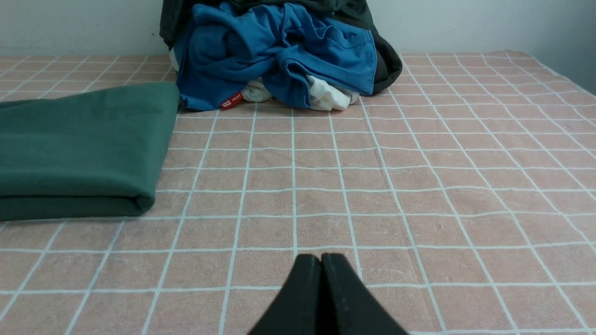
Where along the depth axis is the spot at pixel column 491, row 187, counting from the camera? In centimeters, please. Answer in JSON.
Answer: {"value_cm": 40.7}
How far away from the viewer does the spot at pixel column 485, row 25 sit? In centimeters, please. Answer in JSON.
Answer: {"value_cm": 73.6}
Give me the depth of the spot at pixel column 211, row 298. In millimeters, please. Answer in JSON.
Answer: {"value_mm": 289}
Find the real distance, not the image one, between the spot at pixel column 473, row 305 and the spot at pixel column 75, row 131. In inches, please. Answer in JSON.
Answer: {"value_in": 16.3}
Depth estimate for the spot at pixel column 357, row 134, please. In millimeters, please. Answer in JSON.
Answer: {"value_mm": 495}
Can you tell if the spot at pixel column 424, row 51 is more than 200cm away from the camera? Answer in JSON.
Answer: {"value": false}
